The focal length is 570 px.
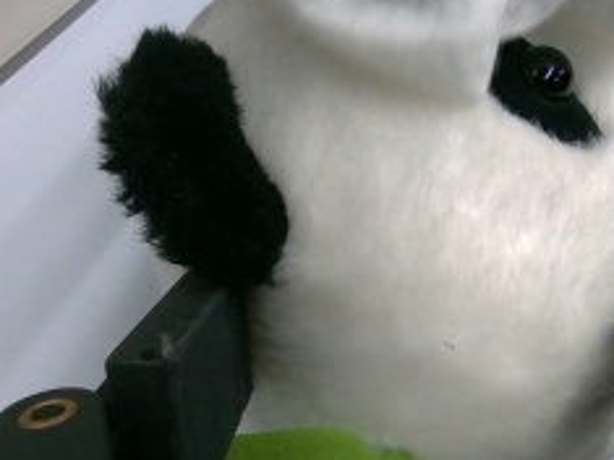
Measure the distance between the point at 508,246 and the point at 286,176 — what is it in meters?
0.036

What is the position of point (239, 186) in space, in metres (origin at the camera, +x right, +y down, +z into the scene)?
(-0.010, -0.006, 0.089)

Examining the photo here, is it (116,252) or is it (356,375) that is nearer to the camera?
(356,375)

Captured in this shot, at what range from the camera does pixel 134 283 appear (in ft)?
0.723

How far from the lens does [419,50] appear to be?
80 mm

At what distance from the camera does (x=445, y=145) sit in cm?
8.4

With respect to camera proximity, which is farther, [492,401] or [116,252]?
[116,252]

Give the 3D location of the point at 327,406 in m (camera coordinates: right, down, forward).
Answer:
(0.004, 0.030, 0.095)

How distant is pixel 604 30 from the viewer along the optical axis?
89 mm

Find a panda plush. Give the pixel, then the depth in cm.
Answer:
(461, 254), 8.3 cm

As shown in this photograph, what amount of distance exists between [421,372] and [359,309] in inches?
0.54

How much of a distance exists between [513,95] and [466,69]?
12 millimetres

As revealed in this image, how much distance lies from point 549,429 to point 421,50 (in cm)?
5.7

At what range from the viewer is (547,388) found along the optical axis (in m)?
0.079

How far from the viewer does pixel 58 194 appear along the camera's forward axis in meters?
0.240

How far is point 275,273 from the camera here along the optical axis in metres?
0.089

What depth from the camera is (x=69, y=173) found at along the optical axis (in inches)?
9.68
